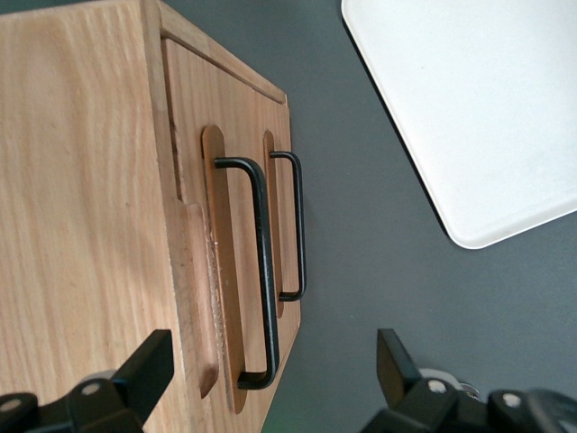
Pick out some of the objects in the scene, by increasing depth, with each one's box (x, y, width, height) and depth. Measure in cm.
wooden cabinet: [0, 0, 300, 432]; 18.8 cm
white tray: [342, 0, 235, 249]; 43.1 cm

